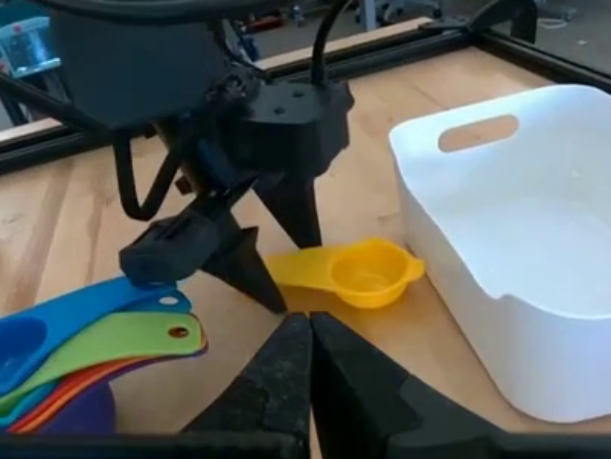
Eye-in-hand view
[request] How far away does the yellow measuring cup near (354, 275) sit from the point where this was shot, in millimetres? Answer in a sentence.
[reply] The camera is 320 millimetres from the yellow measuring cup near (354, 275).
[request] Report the depth value at the basket near (573, 259). In millimetres, please. Tell me briefly.
[reply] Close to 321 millimetres.
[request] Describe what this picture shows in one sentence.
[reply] A black robot gripper is at a yellow measuring cup on a wooden table, between a stack of colorful measuring cups and a white plastic bin.
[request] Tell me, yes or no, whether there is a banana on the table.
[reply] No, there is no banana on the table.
